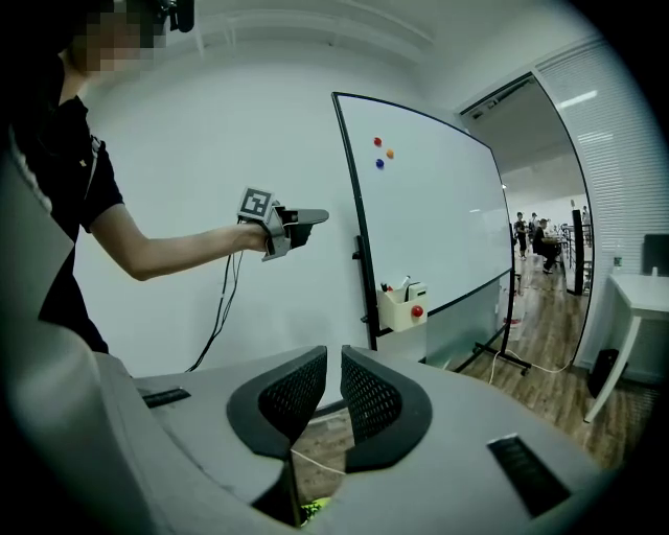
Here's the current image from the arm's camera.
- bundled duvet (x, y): Not in frame.
